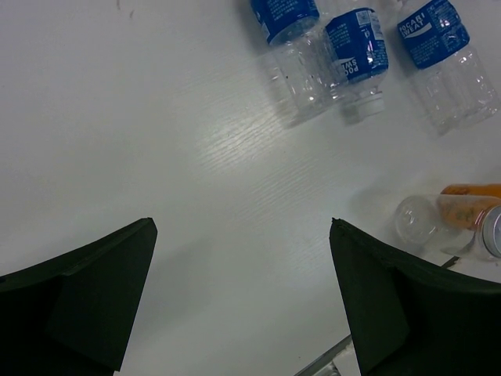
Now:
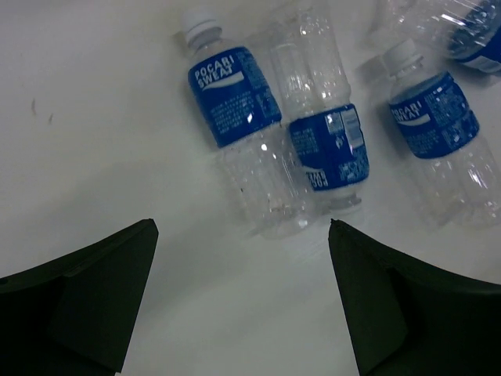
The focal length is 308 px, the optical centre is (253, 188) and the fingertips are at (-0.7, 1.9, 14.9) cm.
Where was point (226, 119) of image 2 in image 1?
[280, 7]
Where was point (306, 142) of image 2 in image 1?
[340, 36]
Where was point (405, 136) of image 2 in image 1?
[410, 50]
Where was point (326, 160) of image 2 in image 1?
[357, 49]
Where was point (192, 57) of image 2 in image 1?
out of view
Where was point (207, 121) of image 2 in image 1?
[261, 16]
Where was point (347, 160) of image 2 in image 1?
[373, 49]
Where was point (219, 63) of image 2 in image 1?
out of view
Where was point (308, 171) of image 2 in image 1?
[341, 63]
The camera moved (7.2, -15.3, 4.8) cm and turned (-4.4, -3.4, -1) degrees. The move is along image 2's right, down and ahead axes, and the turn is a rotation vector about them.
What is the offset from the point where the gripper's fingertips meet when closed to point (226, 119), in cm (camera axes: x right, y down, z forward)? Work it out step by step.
In image 1: (280, 7)
Lens distortion: small
Corrected for the turn = (280, 7) rotated by (4.4, 3.4, 1) degrees = (304, -27)
Parallax in y = -27 - 119 = -146 px
Pixels from centre = -27 - 188 = -215 px
Depth = (focal length * move down - pixels from centre * move ahead) / parallax = (308 * (-15.3) - (-215) * 4.8) / (-146) = (-4712.4 - (-1032)) / (-146) = -3680.4 / (-146) = 25.2 cm
Right of the camera = (x - centre x) * depth / focal length = (226 - 253) * 25.2 / 308 = -2.2 cm
Down from the camera = (y - centre y) * depth / focal length = (119 - 188) * 25.2 / 308 = -5.6 cm
Offset = (right, down, depth) - fingertips = (-2.2, -5.6, 25.2) - (-0.7, 1.9, 14.9) = (-1.5, -7.5, 10.3) cm
Between the fingers? no
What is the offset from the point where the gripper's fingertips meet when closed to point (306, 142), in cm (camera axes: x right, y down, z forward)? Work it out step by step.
In image 1: (340, 36)
Lens distortion: small
Corrected for the turn = (340, 36) rotated by (4.4, 3.4, 1) degrees = (367, 4)
Parallax in y = 4 - 142 = -138 px
Pixels from centre = 4 - 188 = -184 px
Depth = (focal length * move down - pixels from centre * move ahead) / parallax = (308 * (-15.3) - (-184) * 4.8) / (-138) = (-4712.4 - (-883.2)) / (-138) = -3829.2 / (-138) = 27.7 cm
Right of the camera = (x - centre x) * depth / focal length = (306 - 253) * 27.7 / 308 = 4.8 cm
Down from the camera = (y - centre y) * depth / focal length = (142 - 188) * 27.7 / 308 = -4.1 cm
Offset = (right, down, depth) - fingertips = (4.8, -4.1, 27.7) - (-0.7, 1.9, 14.9) = (5.5, -6.0, 12.8) cm
Between the fingers? no
